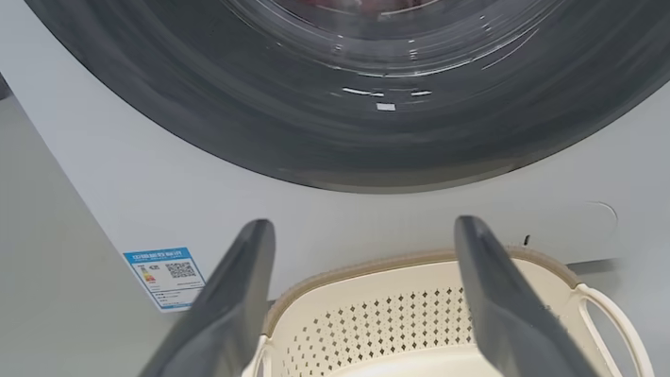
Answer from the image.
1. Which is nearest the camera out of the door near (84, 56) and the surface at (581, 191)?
The door near (84, 56)
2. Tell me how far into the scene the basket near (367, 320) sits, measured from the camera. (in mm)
429 millimeters
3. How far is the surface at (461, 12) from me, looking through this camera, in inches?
12.6 inches
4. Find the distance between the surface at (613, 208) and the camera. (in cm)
44.1 centimeters
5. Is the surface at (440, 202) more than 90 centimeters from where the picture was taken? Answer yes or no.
No
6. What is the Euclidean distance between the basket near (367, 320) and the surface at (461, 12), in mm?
276 millimeters
